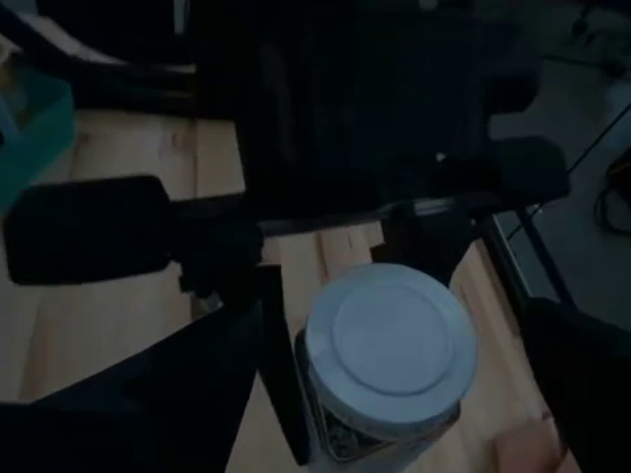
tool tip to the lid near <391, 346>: 1.0 centimeters.
